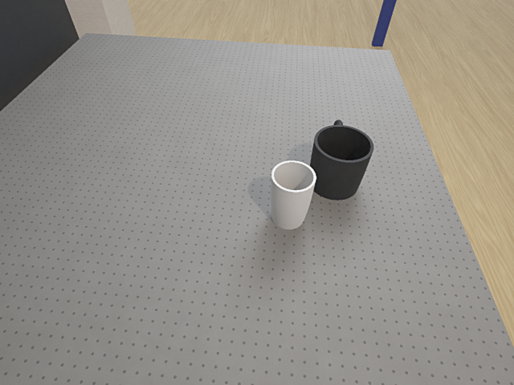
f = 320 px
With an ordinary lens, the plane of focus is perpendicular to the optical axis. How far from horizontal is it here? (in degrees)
approx. 42°
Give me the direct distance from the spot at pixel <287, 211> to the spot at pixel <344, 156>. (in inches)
approx. 6 in
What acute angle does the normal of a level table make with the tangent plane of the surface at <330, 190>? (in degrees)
approx. 2°
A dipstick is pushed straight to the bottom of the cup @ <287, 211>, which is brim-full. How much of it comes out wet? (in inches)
approx. 3 in
